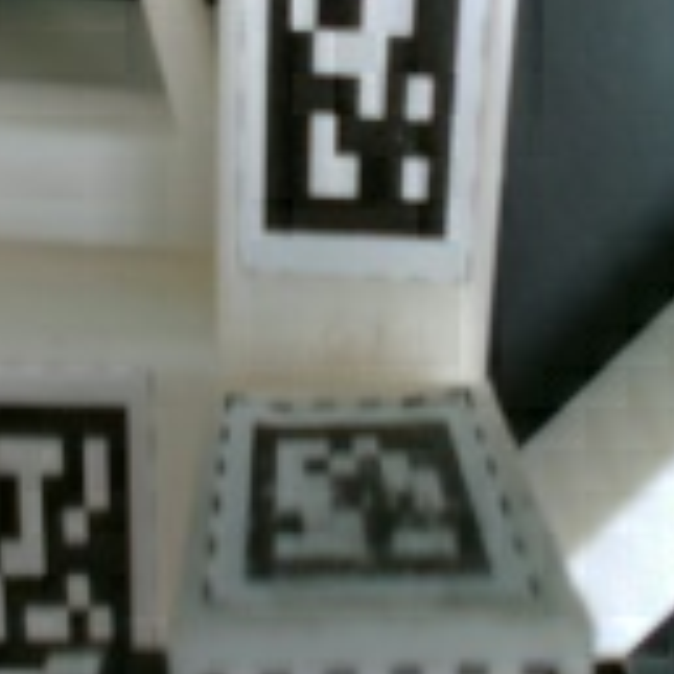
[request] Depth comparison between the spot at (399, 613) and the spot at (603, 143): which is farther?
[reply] The spot at (603, 143).
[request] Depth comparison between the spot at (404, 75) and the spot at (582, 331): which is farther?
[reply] The spot at (582, 331).
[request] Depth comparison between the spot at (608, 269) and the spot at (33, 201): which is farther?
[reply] The spot at (608, 269).
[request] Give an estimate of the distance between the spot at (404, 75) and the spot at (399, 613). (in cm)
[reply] 3.5 centimetres.
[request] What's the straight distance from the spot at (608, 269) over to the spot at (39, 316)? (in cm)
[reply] 14.9 centimetres.
